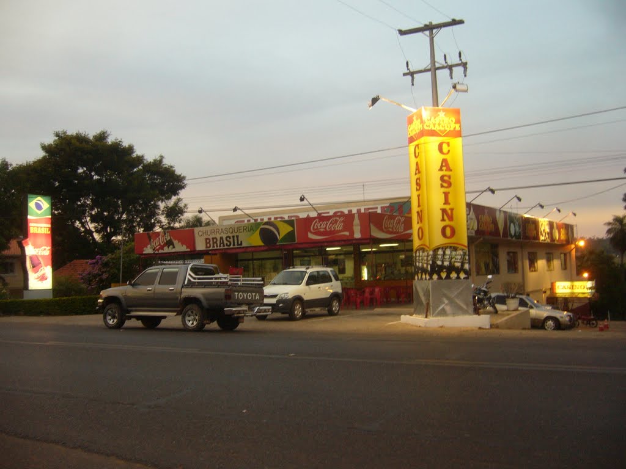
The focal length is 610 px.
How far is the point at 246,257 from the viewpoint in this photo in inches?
1442

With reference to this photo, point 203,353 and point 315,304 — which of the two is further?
point 315,304

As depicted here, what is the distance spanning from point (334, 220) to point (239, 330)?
12772 mm

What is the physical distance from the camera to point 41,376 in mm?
9961

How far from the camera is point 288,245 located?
3241 centimetres

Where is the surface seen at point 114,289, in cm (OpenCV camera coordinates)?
(-618, 172, 1914)

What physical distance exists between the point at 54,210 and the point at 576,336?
156ft

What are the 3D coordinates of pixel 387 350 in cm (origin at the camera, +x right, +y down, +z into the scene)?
(146, 229, 1208)

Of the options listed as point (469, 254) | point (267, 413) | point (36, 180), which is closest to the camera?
point (267, 413)

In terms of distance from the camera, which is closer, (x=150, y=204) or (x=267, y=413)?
(x=267, y=413)

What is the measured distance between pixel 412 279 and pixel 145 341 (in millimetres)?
19182

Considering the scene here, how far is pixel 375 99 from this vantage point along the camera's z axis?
2031cm

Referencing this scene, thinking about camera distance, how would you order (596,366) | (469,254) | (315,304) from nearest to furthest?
(596,366)
(315,304)
(469,254)

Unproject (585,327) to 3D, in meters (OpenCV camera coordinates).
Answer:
(12.56, 4.29, 28.28)

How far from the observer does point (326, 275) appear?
24.1 meters

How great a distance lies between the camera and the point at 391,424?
21.2 feet

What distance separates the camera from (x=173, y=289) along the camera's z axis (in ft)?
58.7

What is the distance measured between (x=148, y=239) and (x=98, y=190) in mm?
17940

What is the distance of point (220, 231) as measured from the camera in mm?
34625

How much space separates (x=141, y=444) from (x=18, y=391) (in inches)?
145

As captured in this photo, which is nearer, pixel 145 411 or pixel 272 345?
pixel 145 411

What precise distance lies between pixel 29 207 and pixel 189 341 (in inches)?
858

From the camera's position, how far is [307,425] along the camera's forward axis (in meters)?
6.60
